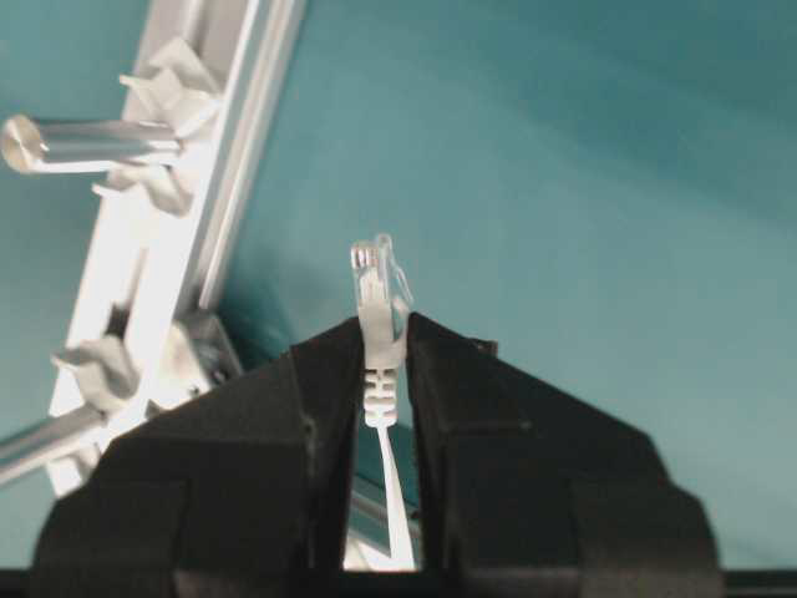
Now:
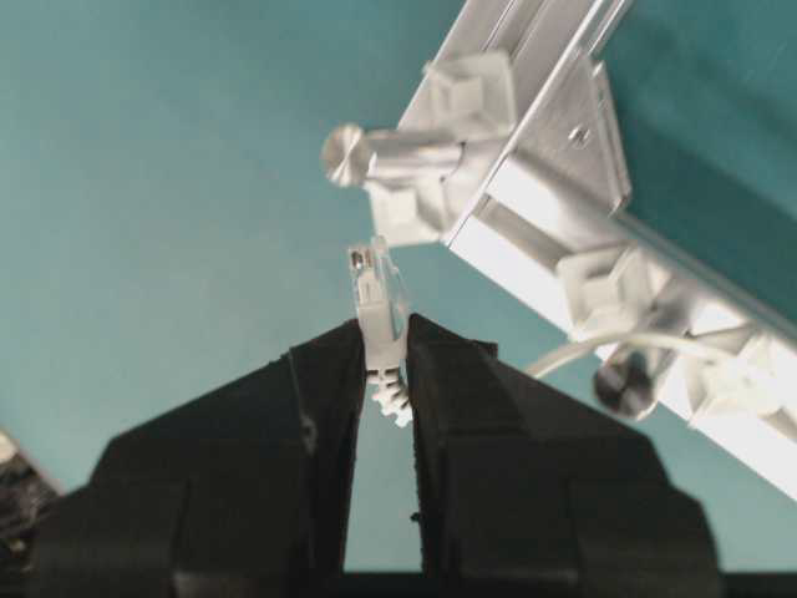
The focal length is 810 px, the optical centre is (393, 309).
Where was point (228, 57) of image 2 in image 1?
out of view
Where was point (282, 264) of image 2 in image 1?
[20, 506]
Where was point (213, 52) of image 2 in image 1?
out of view
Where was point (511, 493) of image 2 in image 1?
on the gripper
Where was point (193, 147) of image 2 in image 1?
out of view
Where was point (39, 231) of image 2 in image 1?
out of view
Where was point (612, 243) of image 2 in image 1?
hidden
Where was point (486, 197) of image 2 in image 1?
hidden
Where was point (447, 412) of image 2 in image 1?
on the gripper
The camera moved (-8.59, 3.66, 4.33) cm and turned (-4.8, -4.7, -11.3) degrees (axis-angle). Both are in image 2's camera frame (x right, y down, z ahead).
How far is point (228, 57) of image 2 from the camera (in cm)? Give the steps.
In image 1: out of view, so can't triangulate
Depth: about 27.0 cm
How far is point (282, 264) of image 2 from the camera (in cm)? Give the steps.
In image 1: (20, 506)
Lens distortion: small
Without the rotation = (20, 506) rotated by (4.8, 4.7, 11.3) degrees = (79, 364)
Parallax in x = 79 - 282 = -203 px
Pixels from centre = 79 - 393 = -314 px
Depth = (focal length * move right - pixels from centre * move ahead) / parallax = (810 * (-8.59) - (-314) * 4.33) / (-203) = (-6957.9 - (-1359.62)) / (-203) = -5598.28 / (-203) = 27.6 cm
